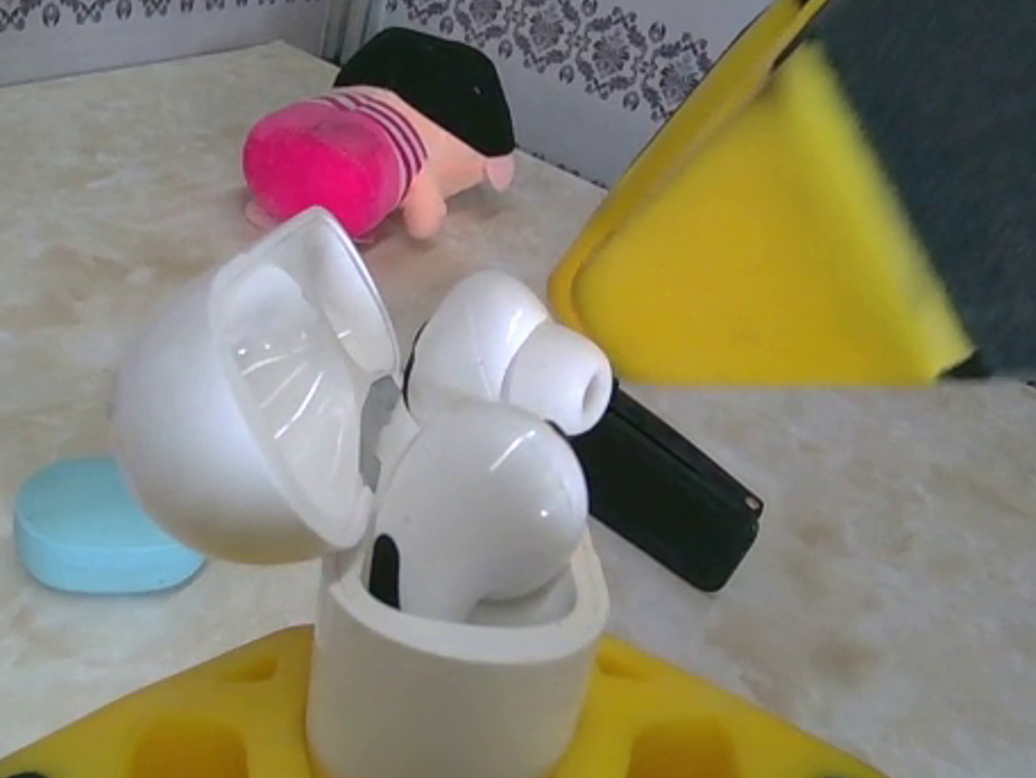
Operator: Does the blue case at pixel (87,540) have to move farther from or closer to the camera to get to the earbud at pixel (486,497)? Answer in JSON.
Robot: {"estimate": "closer"}
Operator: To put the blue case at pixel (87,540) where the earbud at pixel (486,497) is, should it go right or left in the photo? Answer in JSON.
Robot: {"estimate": "right"}
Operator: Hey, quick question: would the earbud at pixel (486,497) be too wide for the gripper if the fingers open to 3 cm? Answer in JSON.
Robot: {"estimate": false}
